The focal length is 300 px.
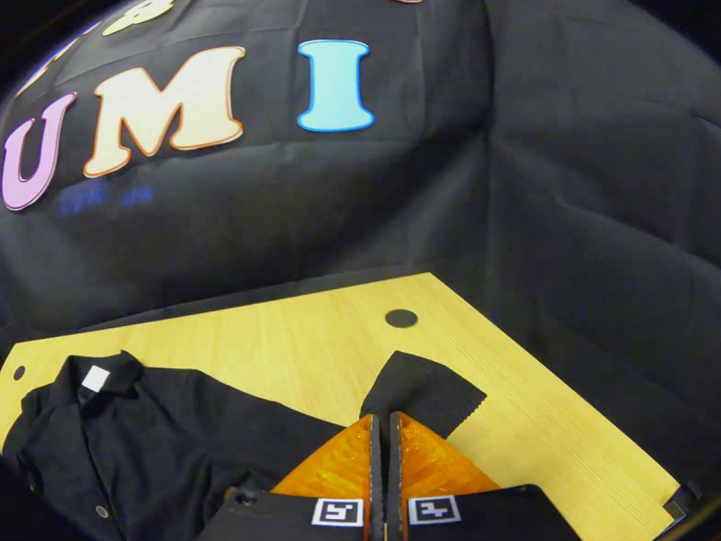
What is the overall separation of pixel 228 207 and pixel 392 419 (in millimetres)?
570

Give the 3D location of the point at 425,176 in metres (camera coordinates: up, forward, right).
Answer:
(0.269, 0.713, 0.158)

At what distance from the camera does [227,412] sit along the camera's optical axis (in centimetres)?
27.9

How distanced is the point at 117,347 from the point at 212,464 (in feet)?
1.17

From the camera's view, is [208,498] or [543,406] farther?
[543,406]

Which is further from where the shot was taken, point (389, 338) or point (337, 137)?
point (337, 137)

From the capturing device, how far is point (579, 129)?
505 millimetres

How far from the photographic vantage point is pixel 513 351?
1.215 feet

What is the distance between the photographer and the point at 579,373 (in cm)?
61.9

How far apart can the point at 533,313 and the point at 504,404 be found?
0.58 meters

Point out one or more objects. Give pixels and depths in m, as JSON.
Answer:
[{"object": "black collared garment", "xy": [162, 448], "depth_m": 0.209}]

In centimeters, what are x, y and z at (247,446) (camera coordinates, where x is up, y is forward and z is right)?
(-19.5, 24.0, -11.8)

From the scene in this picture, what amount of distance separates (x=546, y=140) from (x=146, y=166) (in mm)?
899

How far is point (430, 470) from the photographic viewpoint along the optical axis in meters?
0.08

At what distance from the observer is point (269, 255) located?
0.65m

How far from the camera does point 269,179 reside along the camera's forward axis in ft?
1.89

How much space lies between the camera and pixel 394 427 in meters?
0.12
